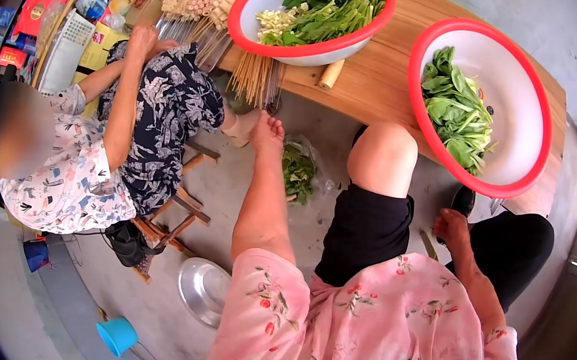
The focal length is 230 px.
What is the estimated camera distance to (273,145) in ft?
1.424

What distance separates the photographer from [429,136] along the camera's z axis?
31.1 centimetres

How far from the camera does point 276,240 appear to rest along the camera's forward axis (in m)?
0.325

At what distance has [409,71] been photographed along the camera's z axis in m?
0.319

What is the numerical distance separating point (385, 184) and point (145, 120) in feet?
1.715

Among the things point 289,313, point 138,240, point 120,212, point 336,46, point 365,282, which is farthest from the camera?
point 138,240

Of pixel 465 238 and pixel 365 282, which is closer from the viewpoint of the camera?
pixel 365 282

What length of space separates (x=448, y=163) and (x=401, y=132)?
0.108 metres

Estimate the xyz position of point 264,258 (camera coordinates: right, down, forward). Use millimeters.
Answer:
(-32, 102, 278)

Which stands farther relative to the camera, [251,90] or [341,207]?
[251,90]

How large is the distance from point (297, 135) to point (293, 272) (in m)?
0.562

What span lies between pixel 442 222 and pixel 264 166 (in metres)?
0.430

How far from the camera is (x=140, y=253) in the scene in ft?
2.109

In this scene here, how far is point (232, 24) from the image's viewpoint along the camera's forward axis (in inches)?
15.91

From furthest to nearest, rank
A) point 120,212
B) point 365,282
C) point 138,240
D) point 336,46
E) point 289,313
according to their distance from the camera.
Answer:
1. point 138,240
2. point 120,212
3. point 336,46
4. point 365,282
5. point 289,313

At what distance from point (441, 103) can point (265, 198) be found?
36.4 centimetres

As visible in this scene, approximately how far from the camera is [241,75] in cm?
54.7

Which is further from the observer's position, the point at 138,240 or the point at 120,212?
the point at 138,240

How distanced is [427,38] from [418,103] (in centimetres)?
14.4

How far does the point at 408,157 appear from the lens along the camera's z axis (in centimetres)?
30.4

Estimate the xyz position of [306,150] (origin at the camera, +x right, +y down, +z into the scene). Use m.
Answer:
(0.061, -0.099, 0.750)

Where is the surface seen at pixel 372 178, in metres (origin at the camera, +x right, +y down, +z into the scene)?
(0.120, -0.002, 0.306)

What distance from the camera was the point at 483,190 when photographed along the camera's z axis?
11.90 inches
